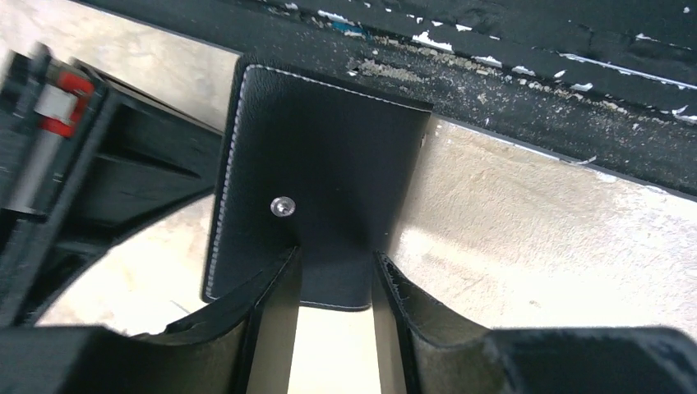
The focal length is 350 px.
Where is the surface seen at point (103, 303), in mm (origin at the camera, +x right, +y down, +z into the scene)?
(-224, 92, 312)

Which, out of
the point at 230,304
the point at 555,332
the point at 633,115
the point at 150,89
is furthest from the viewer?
the point at 150,89

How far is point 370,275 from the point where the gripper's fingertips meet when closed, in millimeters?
29

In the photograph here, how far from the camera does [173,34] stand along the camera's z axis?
0.662 ft

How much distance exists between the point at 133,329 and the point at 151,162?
0.228 m

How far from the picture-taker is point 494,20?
131 mm

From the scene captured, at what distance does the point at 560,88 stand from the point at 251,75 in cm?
12.0

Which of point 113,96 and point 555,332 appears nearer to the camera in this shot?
point 555,332

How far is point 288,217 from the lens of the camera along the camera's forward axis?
15.4 cm

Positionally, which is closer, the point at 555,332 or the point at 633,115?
the point at 555,332

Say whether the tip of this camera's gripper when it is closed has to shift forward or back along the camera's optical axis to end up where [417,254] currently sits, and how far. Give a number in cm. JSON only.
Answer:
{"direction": "forward", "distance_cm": 2.6}

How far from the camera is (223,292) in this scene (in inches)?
6.41

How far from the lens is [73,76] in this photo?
0.111 meters

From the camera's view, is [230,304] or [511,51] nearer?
[230,304]

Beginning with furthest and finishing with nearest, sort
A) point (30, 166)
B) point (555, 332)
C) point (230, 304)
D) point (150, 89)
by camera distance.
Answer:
point (150, 89)
point (30, 166)
point (230, 304)
point (555, 332)

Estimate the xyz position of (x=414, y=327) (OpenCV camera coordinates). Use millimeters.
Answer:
(12, 26, 72)

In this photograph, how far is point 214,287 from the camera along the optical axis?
0.162 m

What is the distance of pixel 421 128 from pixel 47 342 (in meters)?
0.133

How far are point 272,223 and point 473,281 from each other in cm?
9.7

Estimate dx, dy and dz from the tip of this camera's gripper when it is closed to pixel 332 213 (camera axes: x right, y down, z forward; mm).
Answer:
(-2, -19, 7)

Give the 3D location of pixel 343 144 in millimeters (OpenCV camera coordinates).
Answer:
(-4, -23, 144)

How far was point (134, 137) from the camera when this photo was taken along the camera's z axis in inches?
5.47

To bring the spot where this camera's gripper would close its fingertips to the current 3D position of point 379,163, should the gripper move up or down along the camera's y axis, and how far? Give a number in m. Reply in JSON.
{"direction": "up", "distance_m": 0.040}

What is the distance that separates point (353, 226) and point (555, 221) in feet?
0.277

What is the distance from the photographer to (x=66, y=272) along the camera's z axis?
139mm

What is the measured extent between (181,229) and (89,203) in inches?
4.13

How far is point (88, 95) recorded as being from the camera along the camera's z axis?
0.114 m
